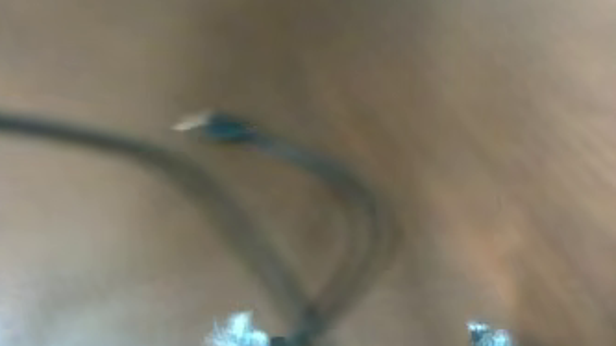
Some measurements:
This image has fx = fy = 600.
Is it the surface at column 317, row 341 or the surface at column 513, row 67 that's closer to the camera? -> Should be the surface at column 317, row 341.
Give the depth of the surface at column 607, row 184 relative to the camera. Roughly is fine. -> It's 23 cm away.
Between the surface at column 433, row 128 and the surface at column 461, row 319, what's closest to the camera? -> It's the surface at column 461, row 319.
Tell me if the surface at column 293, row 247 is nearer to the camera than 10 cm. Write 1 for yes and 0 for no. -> 0
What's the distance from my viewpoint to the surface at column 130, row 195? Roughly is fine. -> Its depth is about 25 cm.
